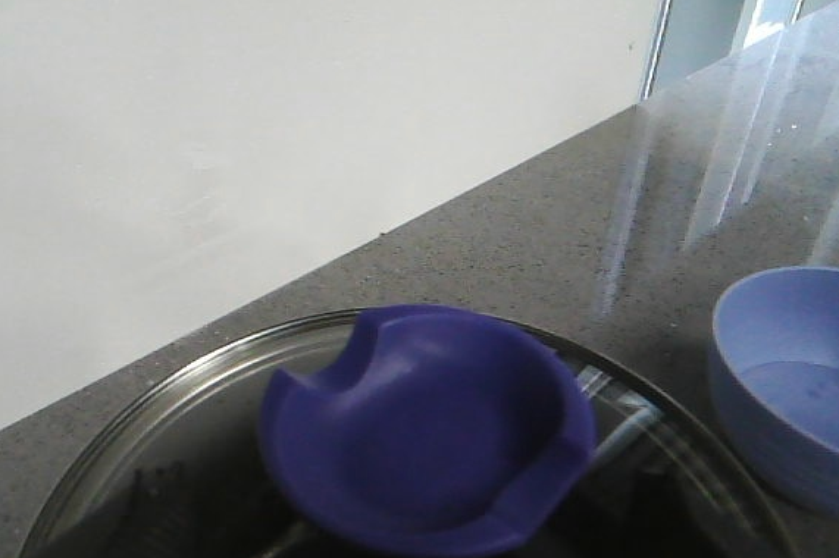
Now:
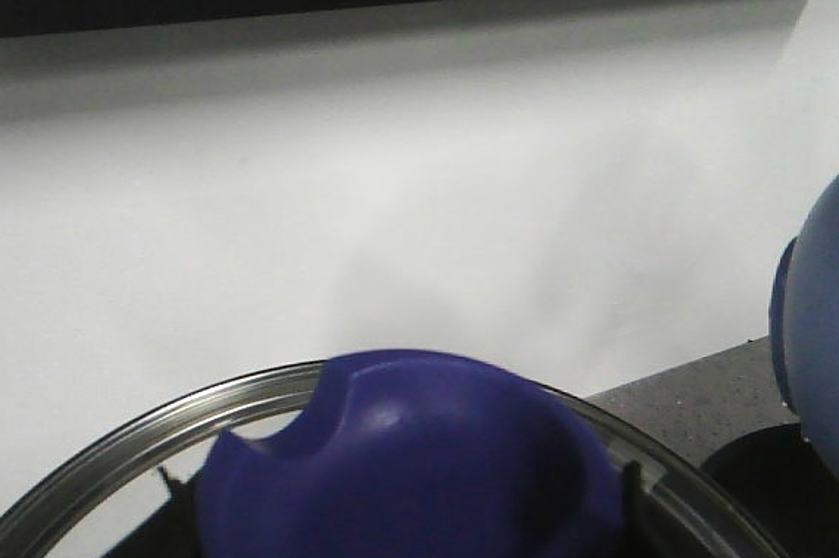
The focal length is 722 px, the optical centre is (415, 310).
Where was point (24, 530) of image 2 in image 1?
moved
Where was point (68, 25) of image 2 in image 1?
out of view
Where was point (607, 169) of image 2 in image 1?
[87, 20]
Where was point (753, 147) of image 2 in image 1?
out of view
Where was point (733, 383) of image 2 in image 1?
[358, 286]
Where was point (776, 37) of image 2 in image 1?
out of view
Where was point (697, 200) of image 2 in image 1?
[253, 62]
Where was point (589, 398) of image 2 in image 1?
[183, 337]
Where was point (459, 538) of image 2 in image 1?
moved
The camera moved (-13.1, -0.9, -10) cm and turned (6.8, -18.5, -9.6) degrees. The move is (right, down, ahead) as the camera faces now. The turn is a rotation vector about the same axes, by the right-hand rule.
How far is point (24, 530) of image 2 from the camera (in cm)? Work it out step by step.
In image 1: it moved, so can't triangulate
Depth by eye ~ 15.7 cm
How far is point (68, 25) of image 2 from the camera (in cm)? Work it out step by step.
In image 1: out of view, so can't triangulate
Depth by eye ~ 23.2 cm
